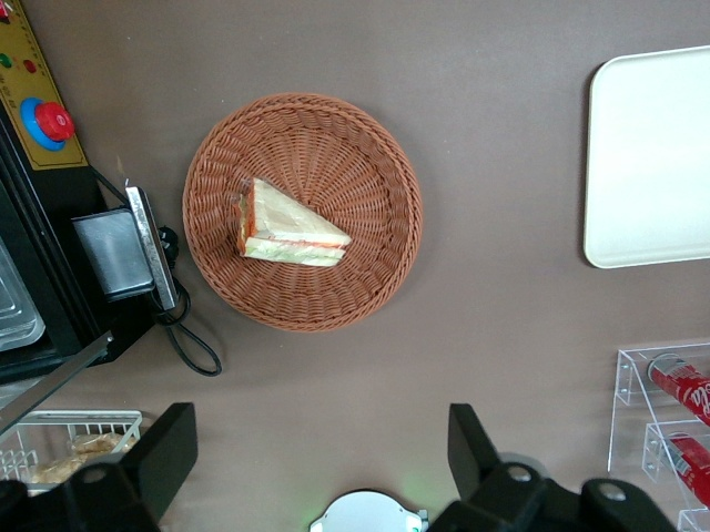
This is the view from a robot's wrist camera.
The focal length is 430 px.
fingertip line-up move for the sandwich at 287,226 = left 6 centimeters, up 5 centimeters
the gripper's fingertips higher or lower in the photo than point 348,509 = higher
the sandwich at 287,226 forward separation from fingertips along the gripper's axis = 33 centimeters
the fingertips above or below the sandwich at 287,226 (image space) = below
